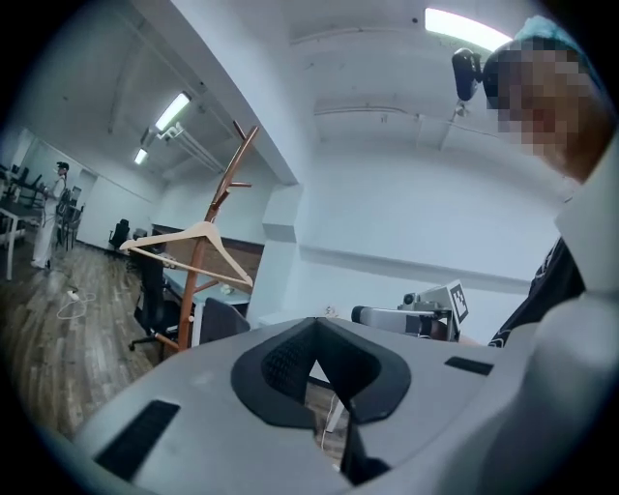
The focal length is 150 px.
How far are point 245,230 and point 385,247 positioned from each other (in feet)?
5.69

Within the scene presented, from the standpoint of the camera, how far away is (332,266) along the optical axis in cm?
149.0

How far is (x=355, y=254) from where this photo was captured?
54.52 inches

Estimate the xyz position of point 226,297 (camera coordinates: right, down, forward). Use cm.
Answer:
(-87.3, 52.6, 134.1)

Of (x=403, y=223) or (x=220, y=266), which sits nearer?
(x=403, y=223)

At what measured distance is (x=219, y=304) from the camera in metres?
0.96

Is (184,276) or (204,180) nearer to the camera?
(184,276)

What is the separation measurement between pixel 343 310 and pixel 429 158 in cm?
205.6

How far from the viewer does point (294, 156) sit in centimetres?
135.1

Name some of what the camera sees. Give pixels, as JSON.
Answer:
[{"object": "hanger", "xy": [189, 241]}]

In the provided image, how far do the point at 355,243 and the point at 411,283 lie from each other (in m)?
0.67

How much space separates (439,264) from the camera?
1.09m

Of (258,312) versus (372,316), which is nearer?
(372,316)

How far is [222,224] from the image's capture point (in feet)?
6.88

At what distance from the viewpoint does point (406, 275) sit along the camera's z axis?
4.059 ft

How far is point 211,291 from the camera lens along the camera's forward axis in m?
1.31

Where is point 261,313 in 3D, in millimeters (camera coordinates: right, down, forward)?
(-532, 721, 1436)

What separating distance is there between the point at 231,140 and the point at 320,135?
1.59 metres
